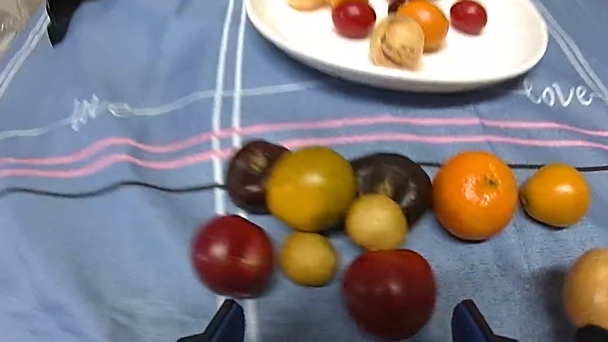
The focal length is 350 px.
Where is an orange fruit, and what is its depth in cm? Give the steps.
Location: (475, 188)
Opposite edges: (473, 151), (477, 240)
Size in the image = √((477 - 473)² + (240 - 151)²) = 89 px
Actual size ≈ 4.4 cm
Distance = focal length · actual size / size in the image = 350 · 4.4 / 89 = 17.3 cm
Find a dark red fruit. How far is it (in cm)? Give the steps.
Location: (390, 288)
Opposite edges: (344, 298), (435, 293)
Size in the image = √((435 - 344)² + (298 - 293)²) = 91 px
Actual size ≈ 3.8 cm
Distance = focal length · actual size / size in the image = 350 · 3.8 / 91 = 14.6 cm
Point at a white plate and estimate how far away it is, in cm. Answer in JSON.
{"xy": [510, 47], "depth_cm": 24.6}
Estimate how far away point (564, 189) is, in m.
0.17
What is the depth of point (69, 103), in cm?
22.1
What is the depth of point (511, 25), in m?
0.26
